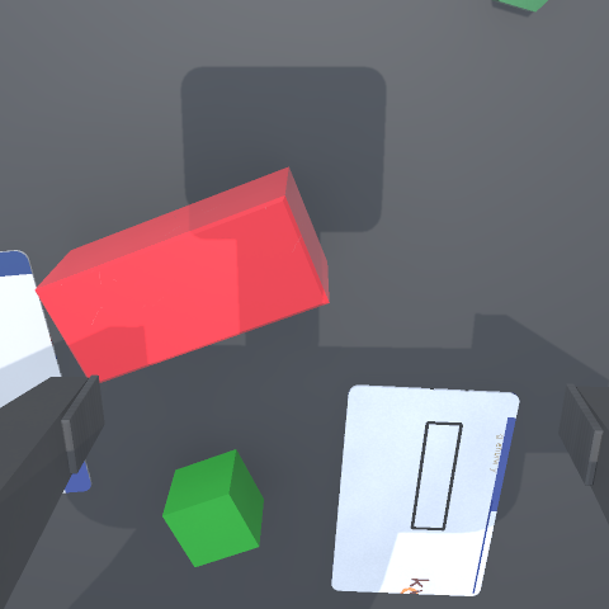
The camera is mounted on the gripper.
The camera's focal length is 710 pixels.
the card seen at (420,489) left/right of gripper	right
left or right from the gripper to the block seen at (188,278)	left
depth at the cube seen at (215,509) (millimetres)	213
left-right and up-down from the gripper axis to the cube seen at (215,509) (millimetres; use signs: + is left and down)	35, 75
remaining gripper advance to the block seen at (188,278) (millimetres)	54
